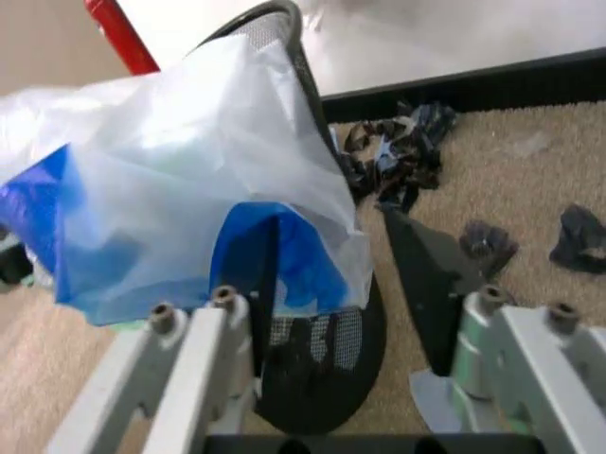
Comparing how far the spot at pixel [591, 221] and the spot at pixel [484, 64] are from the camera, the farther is the spot at pixel [484, 64].
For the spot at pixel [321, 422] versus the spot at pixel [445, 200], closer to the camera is the spot at pixel [321, 422].
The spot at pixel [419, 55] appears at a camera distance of 18.3 inches.
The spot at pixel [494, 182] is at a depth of 15.3 inches.
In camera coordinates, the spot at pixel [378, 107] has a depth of 21.9 inches.
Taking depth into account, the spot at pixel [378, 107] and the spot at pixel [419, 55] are 4.1 inches apart.
